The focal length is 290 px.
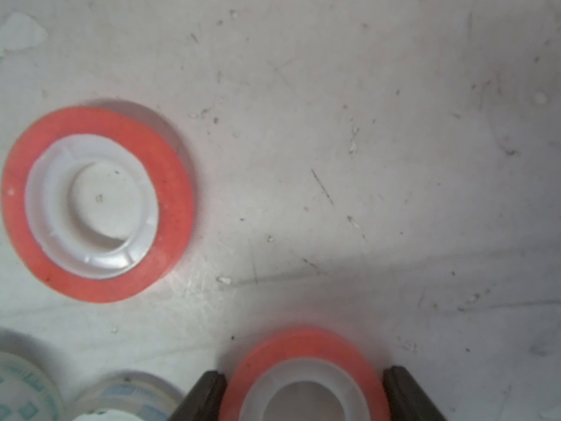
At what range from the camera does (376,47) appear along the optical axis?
8.4 centimetres

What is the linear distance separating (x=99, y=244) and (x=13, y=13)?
6.9 cm

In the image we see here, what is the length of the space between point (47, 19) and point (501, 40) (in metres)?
0.14

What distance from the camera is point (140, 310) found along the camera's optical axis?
3.94 inches

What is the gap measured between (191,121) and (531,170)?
0.343 ft

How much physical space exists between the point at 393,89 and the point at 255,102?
4.2cm

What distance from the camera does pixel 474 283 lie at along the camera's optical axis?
8.8 centimetres

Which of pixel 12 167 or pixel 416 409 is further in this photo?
pixel 12 167

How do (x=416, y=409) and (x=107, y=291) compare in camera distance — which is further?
(x=107, y=291)

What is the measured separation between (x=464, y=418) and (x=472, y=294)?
41 millimetres

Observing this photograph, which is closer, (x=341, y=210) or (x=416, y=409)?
(x=416, y=409)

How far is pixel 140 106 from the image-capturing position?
0.09 m

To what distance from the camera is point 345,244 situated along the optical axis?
9.1 centimetres

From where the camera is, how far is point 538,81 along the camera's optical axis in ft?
0.26

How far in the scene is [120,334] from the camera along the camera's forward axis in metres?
0.10

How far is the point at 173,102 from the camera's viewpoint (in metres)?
0.09

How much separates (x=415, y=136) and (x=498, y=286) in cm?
5.2

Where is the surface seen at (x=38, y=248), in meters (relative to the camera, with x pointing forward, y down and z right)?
(0.093, 0.011, -0.072)

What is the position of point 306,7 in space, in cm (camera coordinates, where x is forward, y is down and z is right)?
(8.5, -5.5, 0.8)

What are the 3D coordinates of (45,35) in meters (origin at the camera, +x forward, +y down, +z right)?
(0.095, -0.049, -0.071)

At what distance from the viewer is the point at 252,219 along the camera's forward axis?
9.3 centimetres
